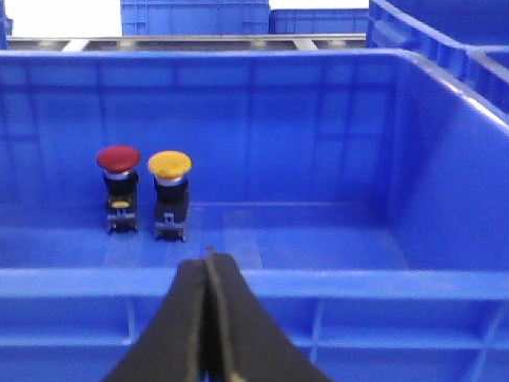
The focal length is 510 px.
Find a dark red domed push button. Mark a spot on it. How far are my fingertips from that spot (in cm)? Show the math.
Where the fingertips would meet: at (207, 296), depth ≈ 11.7 cm
Dark red domed push button: at (117, 159), depth ≈ 43.9 cm
Forward = object depth - fingertip depth = 43.9 - 11.7 = 32.2 cm
Right of the fingertips ≈ -7.5 cm
Down from the fingertips ≈ -2.8 cm
Distance = √(forward² + right² + down²) = √(32.2² + (-7.5)² + (-2.8)²) = 33.2 cm
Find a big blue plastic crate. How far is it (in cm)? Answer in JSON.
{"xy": [116, 284], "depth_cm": 17.9}
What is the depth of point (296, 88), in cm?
45.0
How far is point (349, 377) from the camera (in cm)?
19.8
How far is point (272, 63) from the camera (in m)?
0.441
